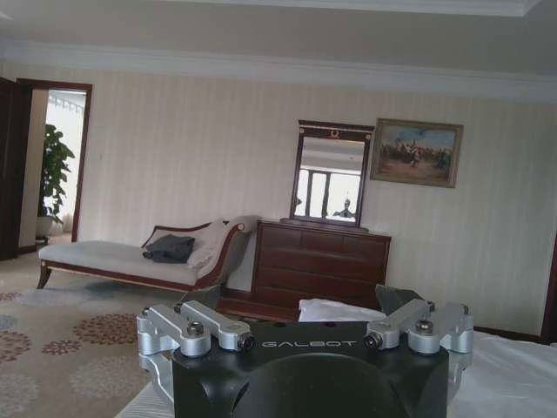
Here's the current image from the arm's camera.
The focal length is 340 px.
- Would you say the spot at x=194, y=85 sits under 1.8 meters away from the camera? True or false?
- False.
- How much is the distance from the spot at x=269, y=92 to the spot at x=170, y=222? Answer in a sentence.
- The segment joining the spot at x=269, y=92 and the spot at x=170, y=222 has a length of 1.72 meters.
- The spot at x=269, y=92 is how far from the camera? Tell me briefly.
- The depth at the spot at x=269, y=92 is 3.51 meters.
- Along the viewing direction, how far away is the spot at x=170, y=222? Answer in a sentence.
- The spot at x=170, y=222 appears at a camera distance of 3.68 meters.
